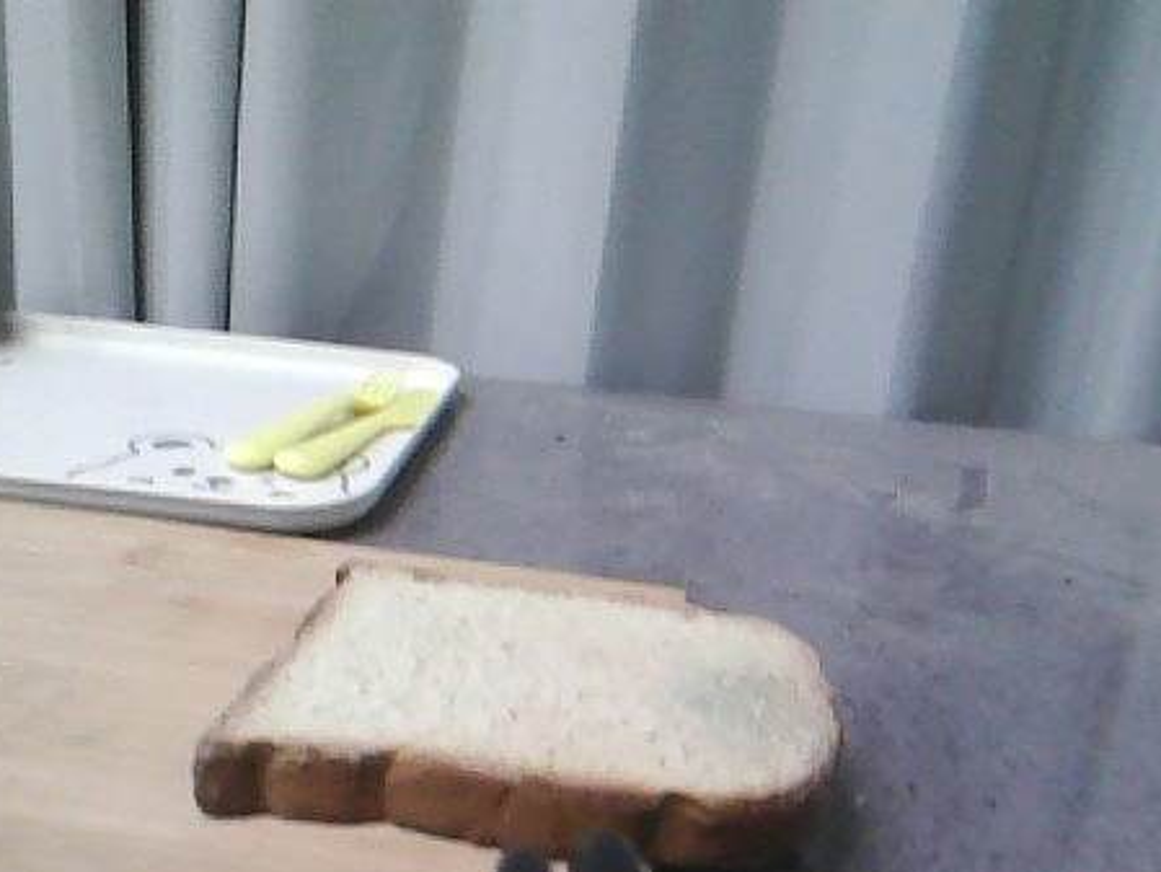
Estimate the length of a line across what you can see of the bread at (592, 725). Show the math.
Real span ~ 13.6 cm
Endpoints: (248, 684), (836, 755)
Apparent span = sqrt((836 - 248)**2 + (755 - 684)**2) = 592 px
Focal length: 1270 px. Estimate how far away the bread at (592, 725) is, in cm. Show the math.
Depth = focal length * real span / apparent span = 1270 * 13.6 / 592 = 29.2 cm
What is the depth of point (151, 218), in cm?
75.6
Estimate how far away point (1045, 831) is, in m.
0.327
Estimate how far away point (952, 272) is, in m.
0.718
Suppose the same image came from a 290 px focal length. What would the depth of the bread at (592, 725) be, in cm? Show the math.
Depth = focal length * real span / apparent span = 290 * 13.6 / 592 = 6.7 cm
